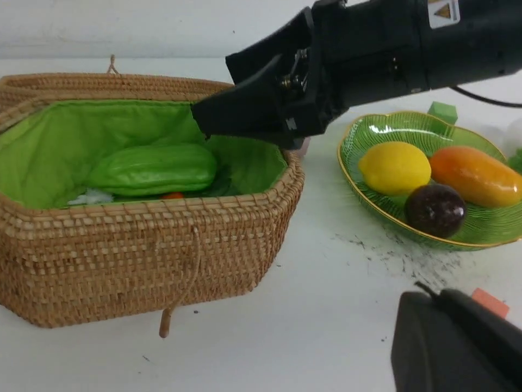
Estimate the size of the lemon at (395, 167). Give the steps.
True span ≈ 7.5 cm
Endpoints: (365, 182), (424, 153)
Span in pixels = √((424 - 365)² + (182 - 153)²) = 66 px
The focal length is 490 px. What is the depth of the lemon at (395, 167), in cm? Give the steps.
Depth = focal length · true span / span in pixels = 490 · 7.5 / 66 = 55.7 cm
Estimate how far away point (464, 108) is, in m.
0.802
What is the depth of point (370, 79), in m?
0.294
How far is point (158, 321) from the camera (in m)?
0.437
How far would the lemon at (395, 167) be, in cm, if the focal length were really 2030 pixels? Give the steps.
Depth = focal length · true span / span in pixels = 2030 · 7.5 / 66 = 230.7 cm
